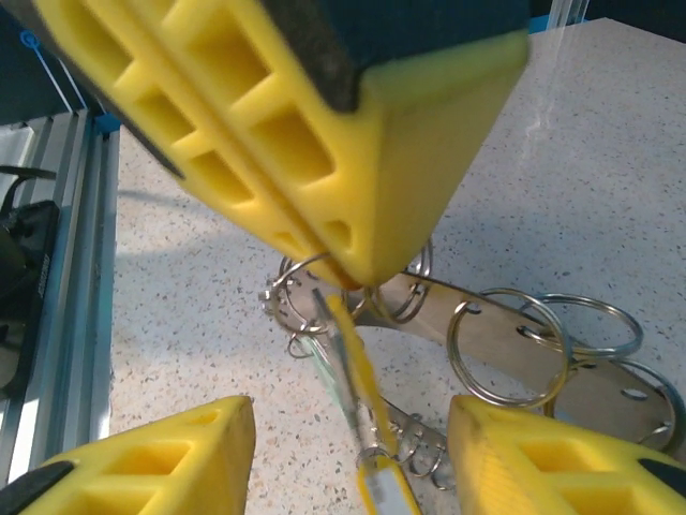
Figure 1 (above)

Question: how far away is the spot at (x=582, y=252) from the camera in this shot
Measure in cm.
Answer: 29.4

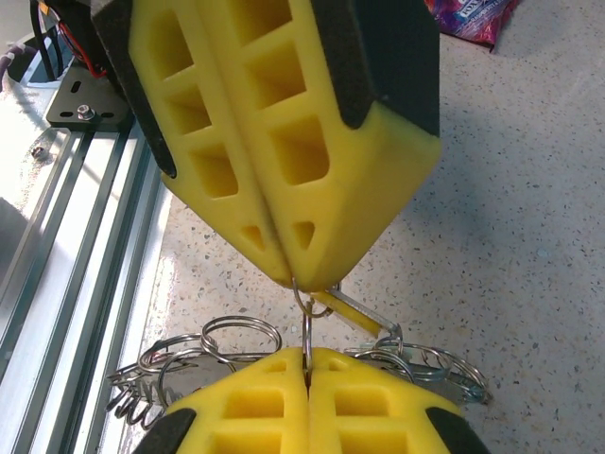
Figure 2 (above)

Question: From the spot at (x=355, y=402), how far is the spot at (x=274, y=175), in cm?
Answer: 4.7

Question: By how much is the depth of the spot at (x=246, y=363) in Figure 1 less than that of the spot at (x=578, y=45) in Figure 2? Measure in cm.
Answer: 15.4

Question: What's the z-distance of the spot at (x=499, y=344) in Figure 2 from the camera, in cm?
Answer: 23.9

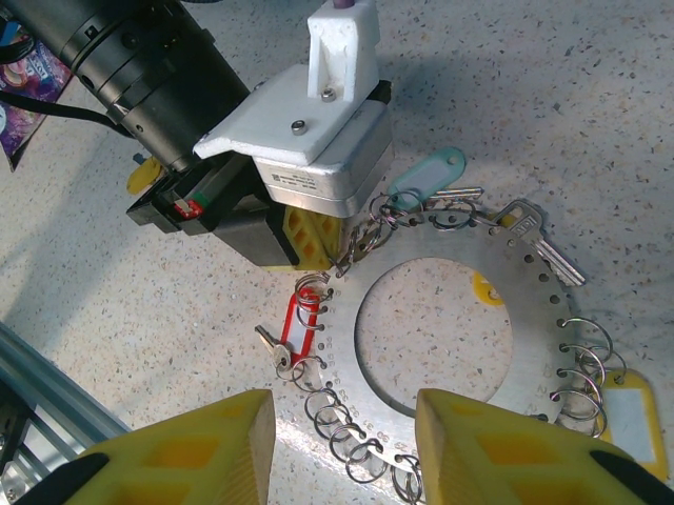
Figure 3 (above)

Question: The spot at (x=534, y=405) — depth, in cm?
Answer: 19.5

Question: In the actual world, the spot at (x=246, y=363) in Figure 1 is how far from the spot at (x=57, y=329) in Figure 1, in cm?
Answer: 14.2

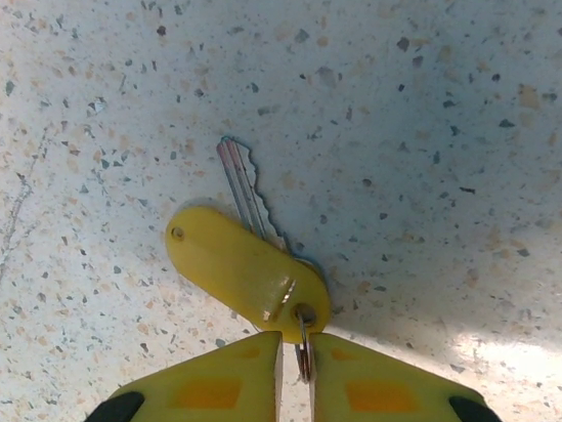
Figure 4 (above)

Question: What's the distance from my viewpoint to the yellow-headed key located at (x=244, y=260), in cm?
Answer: 10.1

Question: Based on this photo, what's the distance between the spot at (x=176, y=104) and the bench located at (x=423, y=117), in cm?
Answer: 6.0

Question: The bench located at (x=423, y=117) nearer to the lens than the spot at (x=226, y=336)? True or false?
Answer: true

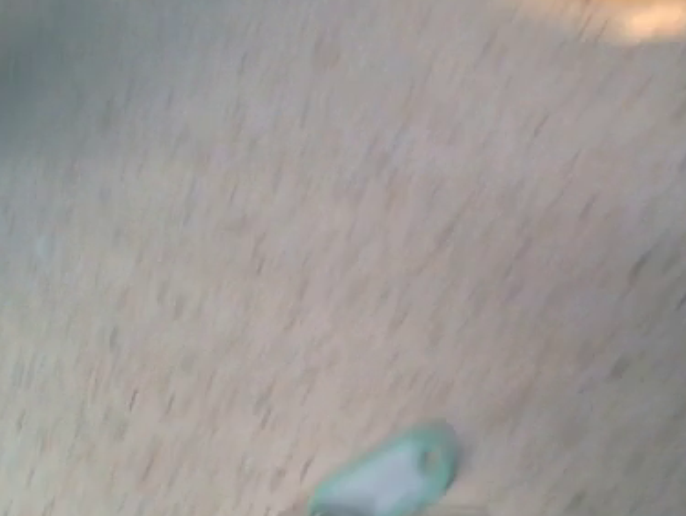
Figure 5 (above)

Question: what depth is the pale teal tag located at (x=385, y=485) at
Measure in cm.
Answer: 20.8

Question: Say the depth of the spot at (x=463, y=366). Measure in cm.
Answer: 21.3

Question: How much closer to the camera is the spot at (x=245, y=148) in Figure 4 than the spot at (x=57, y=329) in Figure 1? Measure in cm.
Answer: 18.7

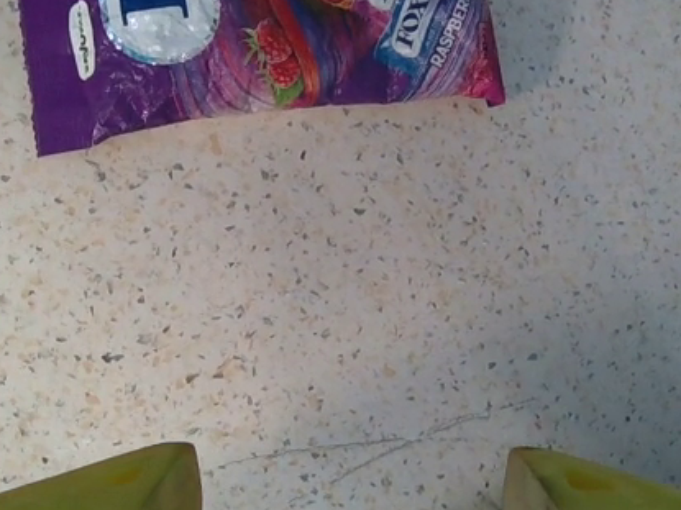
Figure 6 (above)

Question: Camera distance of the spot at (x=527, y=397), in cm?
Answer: 25.2

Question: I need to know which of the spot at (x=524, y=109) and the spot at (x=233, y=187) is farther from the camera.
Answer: spot at (x=524, y=109)

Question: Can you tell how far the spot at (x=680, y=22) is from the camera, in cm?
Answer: 28.5

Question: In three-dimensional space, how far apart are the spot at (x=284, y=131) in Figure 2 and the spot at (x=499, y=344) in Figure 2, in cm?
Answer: 23.7

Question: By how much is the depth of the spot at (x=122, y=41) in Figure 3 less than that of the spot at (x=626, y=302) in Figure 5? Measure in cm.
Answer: 3.5

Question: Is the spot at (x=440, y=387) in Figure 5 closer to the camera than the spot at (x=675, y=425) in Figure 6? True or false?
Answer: true

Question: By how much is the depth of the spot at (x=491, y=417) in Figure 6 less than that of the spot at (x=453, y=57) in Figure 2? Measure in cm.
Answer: 14.0

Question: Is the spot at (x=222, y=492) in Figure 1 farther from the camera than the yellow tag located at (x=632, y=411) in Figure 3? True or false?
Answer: false

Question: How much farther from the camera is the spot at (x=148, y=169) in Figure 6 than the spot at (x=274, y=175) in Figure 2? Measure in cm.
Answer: 14.5

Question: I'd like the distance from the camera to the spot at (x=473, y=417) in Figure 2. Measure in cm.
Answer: 21.6

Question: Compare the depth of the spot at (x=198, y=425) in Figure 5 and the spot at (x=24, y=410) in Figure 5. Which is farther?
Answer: spot at (x=24, y=410) in Figure 5

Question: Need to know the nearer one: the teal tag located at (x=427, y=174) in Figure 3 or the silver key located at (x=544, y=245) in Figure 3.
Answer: silver key

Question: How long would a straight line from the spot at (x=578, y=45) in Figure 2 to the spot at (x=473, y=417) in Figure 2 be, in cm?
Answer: 41.9

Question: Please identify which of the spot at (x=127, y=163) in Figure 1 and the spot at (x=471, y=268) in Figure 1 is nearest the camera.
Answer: spot at (x=471, y=268) in Figure 1

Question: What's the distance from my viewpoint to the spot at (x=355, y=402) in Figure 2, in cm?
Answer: 7.2

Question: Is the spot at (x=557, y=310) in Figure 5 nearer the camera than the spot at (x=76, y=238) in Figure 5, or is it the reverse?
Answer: spot at (x=557, y=310) in Figure 5

